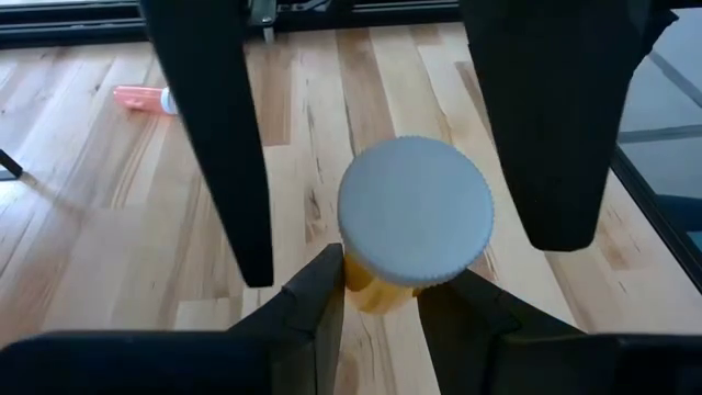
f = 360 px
(1) Turn the picture a quarter turn counterclockwise: would the orange white-capped bottle near (139,98) be below or above the white cap near (415,199)?
Solution: below
(2) As a shutter curtain closes across the frame starting from the right, which is hidden last, the orange white-capped bottle near (139,98) or the white cap near (415,199)?
Solution: the orange white-capped bottle
(3) A laser rangefinder at the camera fires one pulse that strikes both the orange white-capped bottle near (139,98) and the white cap near (415,199). Does the reflection off the orange white-capped bottle near (139,98) come back later?
Solution: yes
(4) Once the picture is rotated 180 degrees, which would have the larger top-origin y pixel value, the orange white-capped bottle near (139,98) or the white cap near (415,199)?
Solution: the orange white-capped bottle
